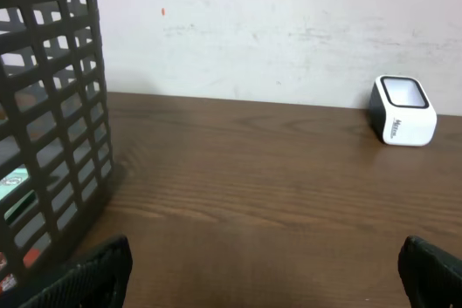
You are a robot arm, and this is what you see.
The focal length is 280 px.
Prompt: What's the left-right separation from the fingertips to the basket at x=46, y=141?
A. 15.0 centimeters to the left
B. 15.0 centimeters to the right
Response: A.

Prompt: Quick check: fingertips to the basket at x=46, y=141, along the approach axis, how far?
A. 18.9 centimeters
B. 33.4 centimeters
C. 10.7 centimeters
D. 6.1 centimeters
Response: C.

